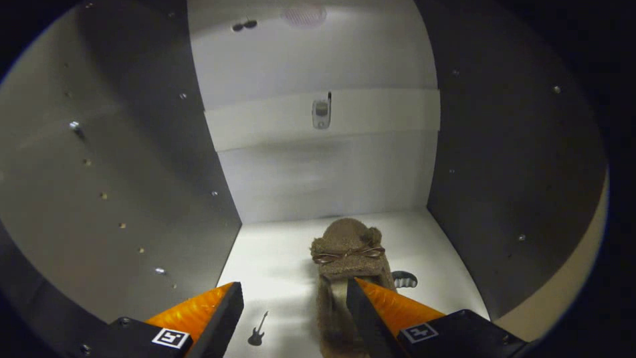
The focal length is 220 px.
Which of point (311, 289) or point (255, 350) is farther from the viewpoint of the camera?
point (311, 289)

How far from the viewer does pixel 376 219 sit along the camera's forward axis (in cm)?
35.8

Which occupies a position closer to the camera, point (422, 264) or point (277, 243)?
point (422, 264)

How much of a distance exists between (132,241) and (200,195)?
0.429 ft

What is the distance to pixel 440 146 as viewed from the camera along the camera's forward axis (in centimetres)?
29.4

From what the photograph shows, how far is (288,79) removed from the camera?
0.260 metres

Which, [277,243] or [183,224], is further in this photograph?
[277,243]

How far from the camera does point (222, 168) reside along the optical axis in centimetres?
32.0

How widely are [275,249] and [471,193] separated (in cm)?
29.7

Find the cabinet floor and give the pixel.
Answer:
(275, 265)

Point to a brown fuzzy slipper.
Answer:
(343, 259)

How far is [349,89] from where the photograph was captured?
0.877 feet

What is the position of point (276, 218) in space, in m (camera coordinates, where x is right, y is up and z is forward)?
(-0.072, -0.079, 0.374)

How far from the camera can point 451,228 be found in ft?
0.917

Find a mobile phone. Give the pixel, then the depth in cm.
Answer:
(320, 113), 28.3 cm

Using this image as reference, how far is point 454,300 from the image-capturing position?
0.192 meters

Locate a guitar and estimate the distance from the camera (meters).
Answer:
(258, 330), 0.188 meters

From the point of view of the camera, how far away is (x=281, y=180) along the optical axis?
0.334m

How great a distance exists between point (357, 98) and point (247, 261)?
31.0 centimetres

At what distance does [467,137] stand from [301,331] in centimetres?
32.9

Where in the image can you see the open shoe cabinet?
(329, 165)

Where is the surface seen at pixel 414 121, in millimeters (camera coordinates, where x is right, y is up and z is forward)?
(141, 96, 287)

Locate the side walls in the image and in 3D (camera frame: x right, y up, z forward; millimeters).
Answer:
(128, 165), at (-163, 18, 138)
